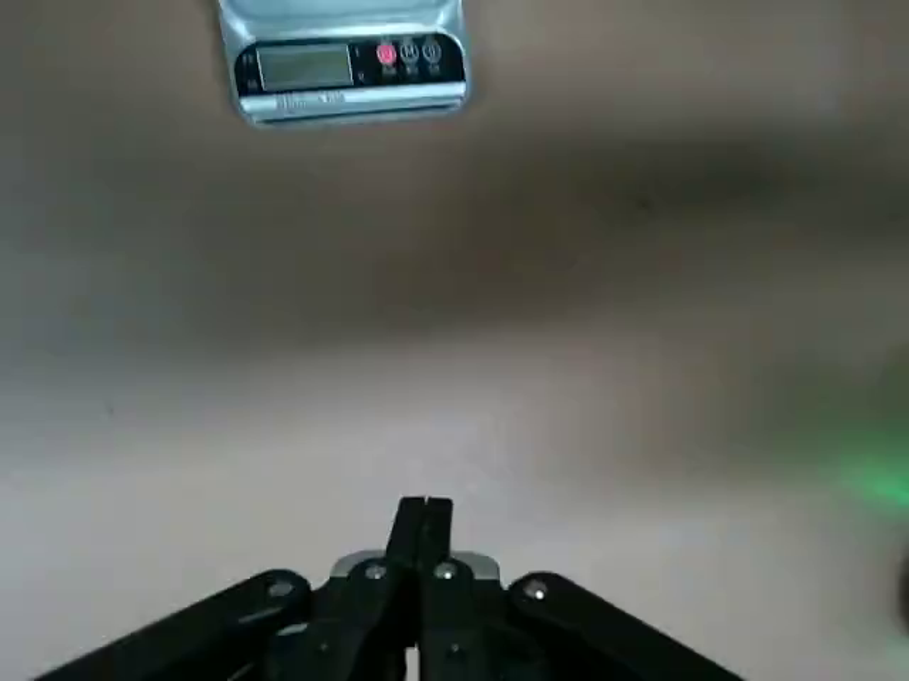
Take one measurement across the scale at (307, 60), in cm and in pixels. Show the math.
Real size ~ 14.6 cm
Opposite edges: (229, 63), (467, 63)
Size in the image = 467 - 229 = 238 px
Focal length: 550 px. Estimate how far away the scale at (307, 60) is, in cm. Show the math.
Distance = focal length * real size / size in the image = 550 * 14.6 / 238 = 33.7 cm
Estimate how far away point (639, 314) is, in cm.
42.5
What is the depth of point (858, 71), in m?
0.441
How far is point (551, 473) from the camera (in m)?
0.425
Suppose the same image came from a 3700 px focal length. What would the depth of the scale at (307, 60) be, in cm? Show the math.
Distance = focal length * real size / size in the image = 3700 * 14.6 / 238 = 227.0 cm
